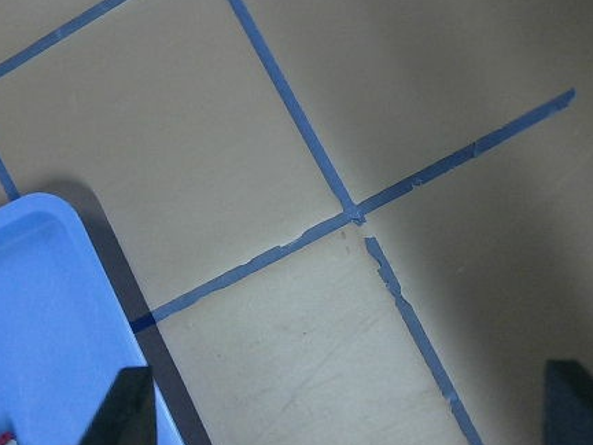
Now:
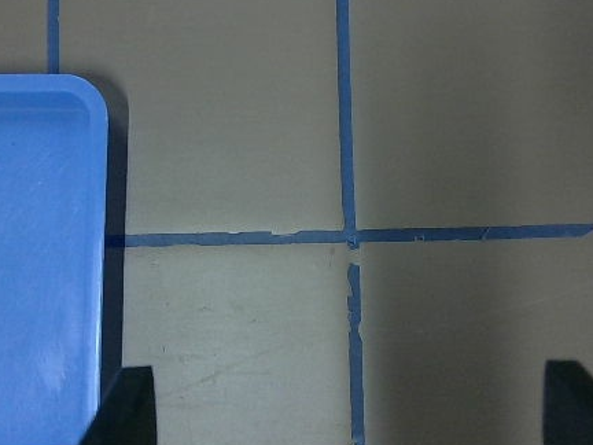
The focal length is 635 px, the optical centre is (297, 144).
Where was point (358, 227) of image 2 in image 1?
[356, 201]
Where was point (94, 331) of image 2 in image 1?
[164, 413]
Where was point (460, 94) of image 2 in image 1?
[387, 31]
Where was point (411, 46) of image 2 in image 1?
[320, 9]
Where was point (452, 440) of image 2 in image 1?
[539, 354]
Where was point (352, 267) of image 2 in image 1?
[368, 241]
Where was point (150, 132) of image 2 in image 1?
[126, 208]
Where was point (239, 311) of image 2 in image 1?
[285, 330]
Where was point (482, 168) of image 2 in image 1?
[442, 89]
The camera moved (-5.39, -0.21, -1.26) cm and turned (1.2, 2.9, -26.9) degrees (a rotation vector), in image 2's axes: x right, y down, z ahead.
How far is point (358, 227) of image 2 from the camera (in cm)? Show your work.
Same point in image 1: (356, 201)
Lens distortion: small
Corrected for the turn = (356, 201) rotated by (-1.2, -2.9, 26.9) degrees = (290, 227)
Shift in x = 290 - 358 = -68 px
Pixels from centre = 290 - 297 = -7 px
Depth = (focal length · move right - pixels from centre · move ahead) / shift = (635 · (-5.39) - (-7) · (-1.26)) / (-68) = (-3422.65 - 8.82) / (-68) = -3431.47 / (-68) = 50.5 cm
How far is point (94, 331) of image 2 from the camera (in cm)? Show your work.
Same point in image 1: (164, 413)
Lens distortion: small
Corrected for the turn = (164, 413) rotated by (-1.2, -2.9, 26.9) degrees = (16, 334)
Shift in x = 16 - 94 = -78 px
Pixels from centre = 16 - 297 = -281 px
Depth = (focal length · move right - pixels from centre · move ahead) / shift = (635 · (-5.39) - (-281) · (-1.26)) / (-78) = (-3422.65 - 354.06) / (-78) = -3776.71 / (-78) = 48.4 cm
